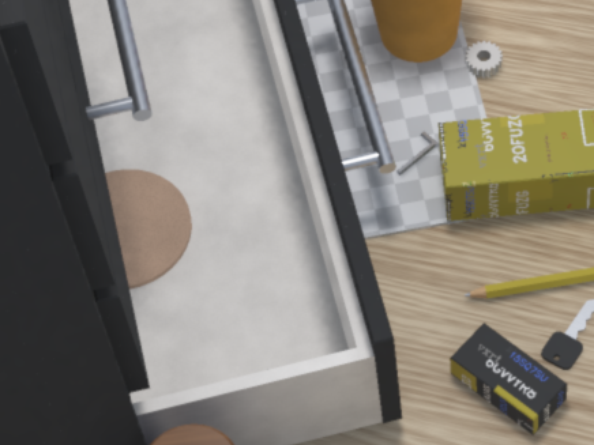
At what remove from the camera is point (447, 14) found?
127.9 centimetres

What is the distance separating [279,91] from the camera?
4.197ft

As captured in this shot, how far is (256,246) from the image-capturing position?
4.086ft

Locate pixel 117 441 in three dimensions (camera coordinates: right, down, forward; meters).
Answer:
(-0.099, 0.121, 1.091)

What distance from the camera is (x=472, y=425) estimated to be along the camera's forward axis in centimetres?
117.7

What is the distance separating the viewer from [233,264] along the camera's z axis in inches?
48.82

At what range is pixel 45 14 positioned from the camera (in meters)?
0.95

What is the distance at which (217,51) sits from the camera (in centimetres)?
133.1

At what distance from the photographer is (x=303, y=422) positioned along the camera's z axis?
1.15 meters

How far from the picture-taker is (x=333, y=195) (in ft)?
3.75

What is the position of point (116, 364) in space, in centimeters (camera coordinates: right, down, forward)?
(-9.4, 7.3, 102.3)
